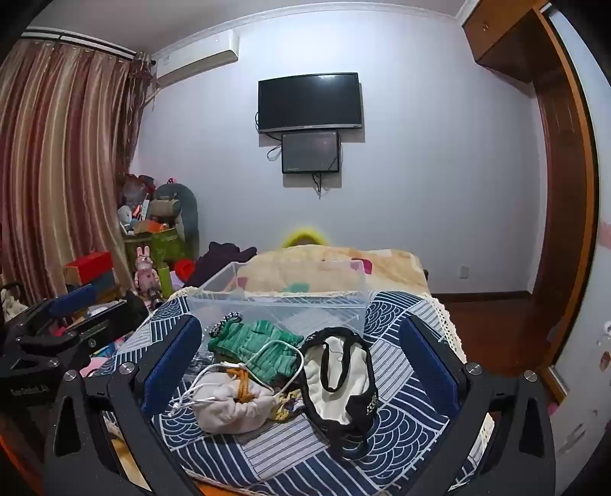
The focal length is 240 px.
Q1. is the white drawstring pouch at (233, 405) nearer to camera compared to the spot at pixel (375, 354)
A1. Yes.

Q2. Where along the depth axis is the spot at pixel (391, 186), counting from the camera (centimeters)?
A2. 149.2cm.

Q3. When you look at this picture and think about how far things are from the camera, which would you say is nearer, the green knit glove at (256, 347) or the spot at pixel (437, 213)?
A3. The green knit glove at (256, 347).

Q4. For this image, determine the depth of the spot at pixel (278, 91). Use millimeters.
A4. 1388mm.

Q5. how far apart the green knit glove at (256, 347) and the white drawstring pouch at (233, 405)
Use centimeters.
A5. 7.7cm.

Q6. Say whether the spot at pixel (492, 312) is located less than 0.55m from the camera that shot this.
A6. No.

